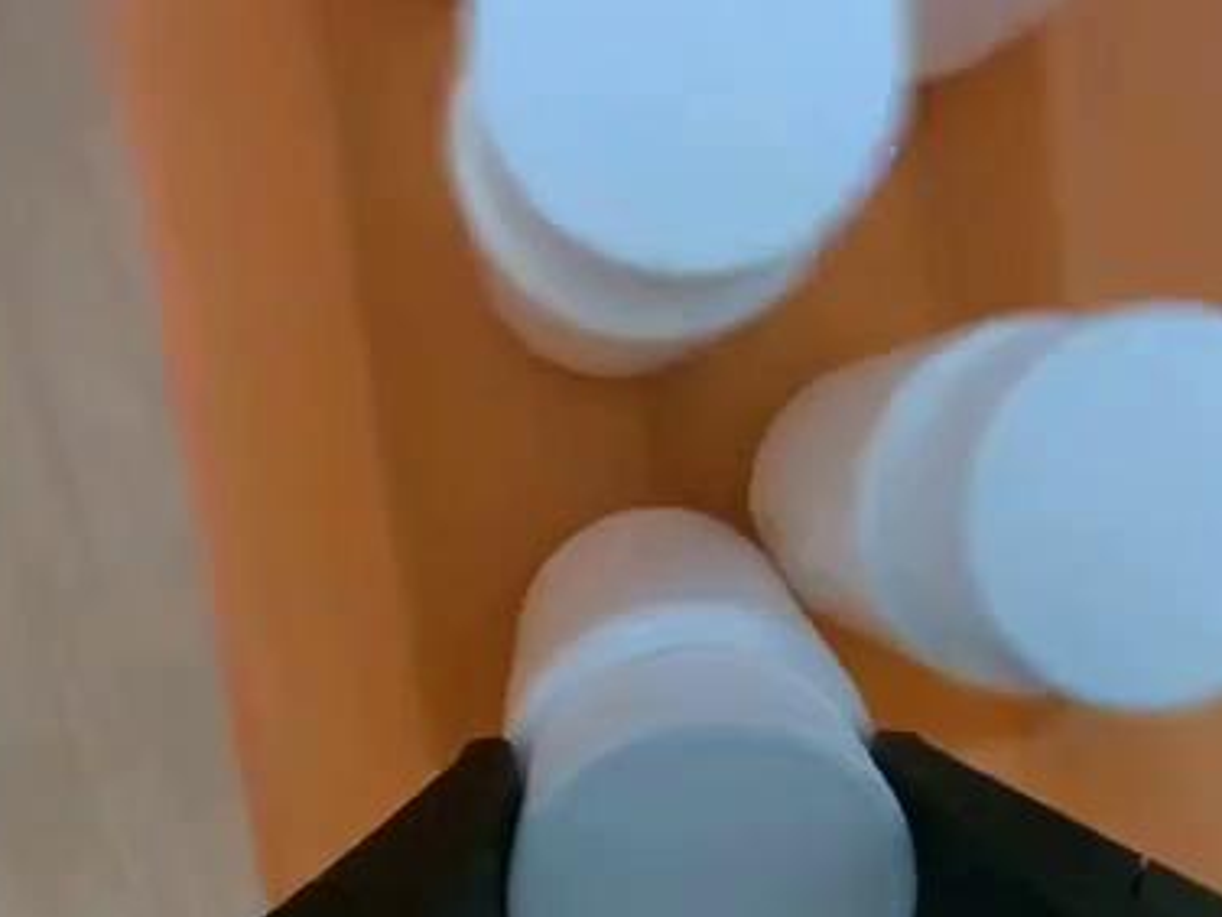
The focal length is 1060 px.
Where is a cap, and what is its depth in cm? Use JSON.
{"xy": [706, 882], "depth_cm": 8.4}
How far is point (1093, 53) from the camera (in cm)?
15.3
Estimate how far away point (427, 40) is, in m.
0.14
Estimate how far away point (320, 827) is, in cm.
15.7
